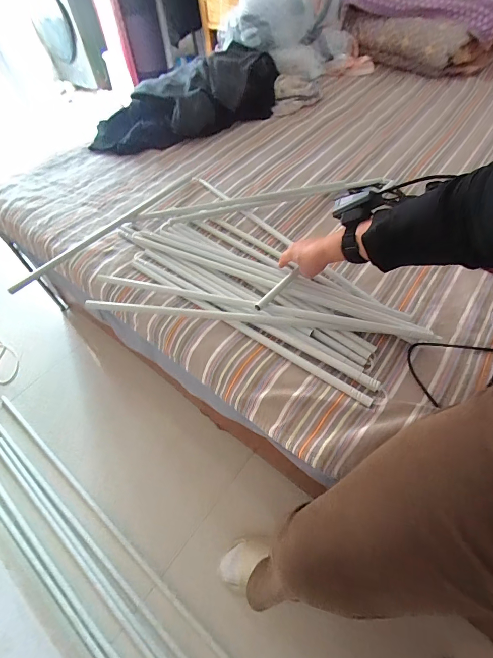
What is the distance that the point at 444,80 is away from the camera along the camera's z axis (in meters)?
1.24

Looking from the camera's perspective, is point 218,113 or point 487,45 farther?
point 487,45

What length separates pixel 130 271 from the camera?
745 millimetres

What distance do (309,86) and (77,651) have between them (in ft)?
5.84

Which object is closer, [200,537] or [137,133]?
[200,537]

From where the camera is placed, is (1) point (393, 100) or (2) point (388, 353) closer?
(2) point (388, 353)

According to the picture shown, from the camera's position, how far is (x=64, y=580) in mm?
835

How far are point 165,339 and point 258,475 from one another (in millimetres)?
526

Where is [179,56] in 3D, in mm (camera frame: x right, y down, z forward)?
(-446, -1819, 2202)

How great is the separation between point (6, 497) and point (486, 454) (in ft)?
3.98

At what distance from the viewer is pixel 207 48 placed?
2094 mm

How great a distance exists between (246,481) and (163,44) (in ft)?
8.78

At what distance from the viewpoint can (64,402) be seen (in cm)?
115.3

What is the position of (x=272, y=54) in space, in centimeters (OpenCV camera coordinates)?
(9.8, -103.8, 124.8)

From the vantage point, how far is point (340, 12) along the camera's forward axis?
1.31m

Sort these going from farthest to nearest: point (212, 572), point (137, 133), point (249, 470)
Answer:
1. point (137, 133)
2. point (249, 470)
3. point (212, 572)

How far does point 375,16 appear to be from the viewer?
4.220 feet

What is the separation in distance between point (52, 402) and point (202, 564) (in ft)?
2.42

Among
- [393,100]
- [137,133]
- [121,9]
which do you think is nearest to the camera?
[137,133]

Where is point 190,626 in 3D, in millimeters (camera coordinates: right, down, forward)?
(-130, 689, 764)

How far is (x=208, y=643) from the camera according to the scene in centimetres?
74.4

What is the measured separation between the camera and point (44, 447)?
1062mm

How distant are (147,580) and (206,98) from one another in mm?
1386
